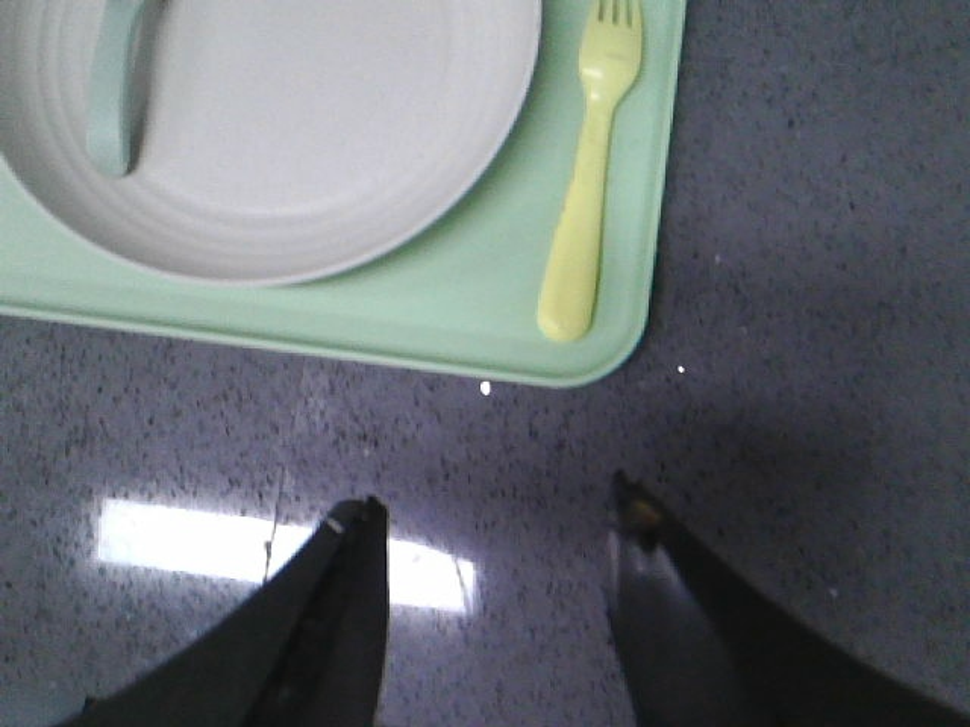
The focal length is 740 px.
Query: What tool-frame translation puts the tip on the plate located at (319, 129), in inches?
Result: Head 2.9 inches to the left, 1.8 inches up and 9.0 inches forward.
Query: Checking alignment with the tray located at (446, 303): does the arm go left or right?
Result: For the tray located at (446, 303), it's left.
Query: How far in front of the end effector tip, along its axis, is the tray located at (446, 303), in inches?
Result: I'd say 7.6 inches.
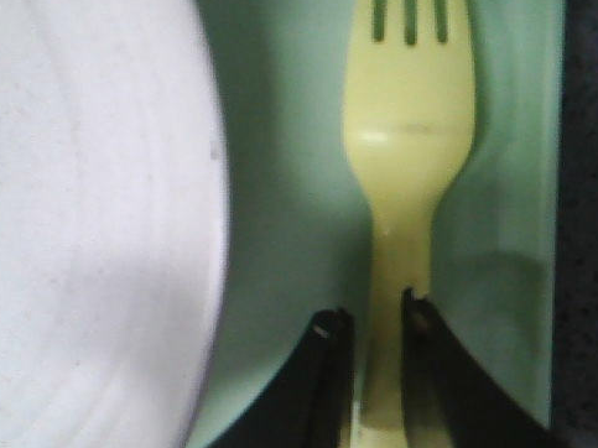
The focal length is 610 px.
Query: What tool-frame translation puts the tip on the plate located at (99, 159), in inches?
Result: Head 2.3 inches to the left, 1.2 inches up and 0.9 inches forward.
